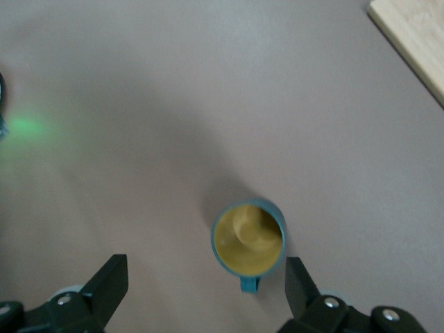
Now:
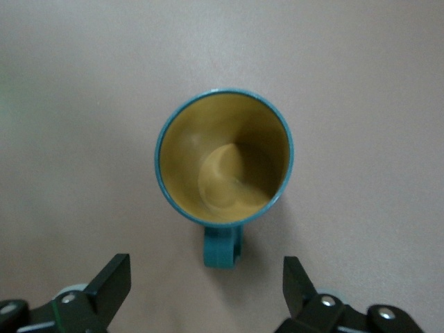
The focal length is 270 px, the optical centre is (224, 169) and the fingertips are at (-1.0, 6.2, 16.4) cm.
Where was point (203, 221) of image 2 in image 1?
[239, 274]
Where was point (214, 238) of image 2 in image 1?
[245, 281]
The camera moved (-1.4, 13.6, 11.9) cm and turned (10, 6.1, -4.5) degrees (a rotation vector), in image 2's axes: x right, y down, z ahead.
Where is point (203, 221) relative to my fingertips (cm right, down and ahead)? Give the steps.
In image 1: (239, 274)
Lens distortion: small
With the camera's turn undone = (239, 274) rotated by (-10, -6.1, 4.5) degrees = (199, 333)
Disparity in y = 333 - 221 = 112 px
Pixels from centre = 333 - 169 = 164 px
Depth = (focal length * move down - pixels from centre * move ahead) / disparity = (270 * 13.6 - 164 * 11.9) / 112 = (3672 - 1951.6) / 112 = 1720.4 / 112 = 15.4 cm
Right of the camera = (x - centre x) * depth / focal length = (203 - 224) * 15.4 / 270 = -1.2 cm
Down from the camera = (y - centre y) * depth / focal length = (221 - 169) * 15.4 / 270 = 3.0 cm
From the fingertips = (right, down, depth) - fingertips = (-1.2, 3.0, 15.4) - (-1.0, 6.2, 16.4) = (-0.2, -3.2, -1.0) cm
If I closed now, would that point be between the fingertips? no
